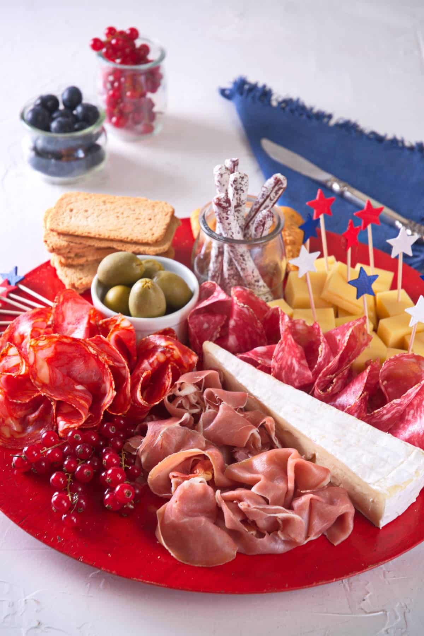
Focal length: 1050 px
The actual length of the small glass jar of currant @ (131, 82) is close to 8 centimeters.
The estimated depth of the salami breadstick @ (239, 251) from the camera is 62 centimeters.
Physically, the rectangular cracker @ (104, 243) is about 8 centimeters in length.
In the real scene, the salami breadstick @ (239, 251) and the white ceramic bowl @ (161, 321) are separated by 6 centimeters, point to point.
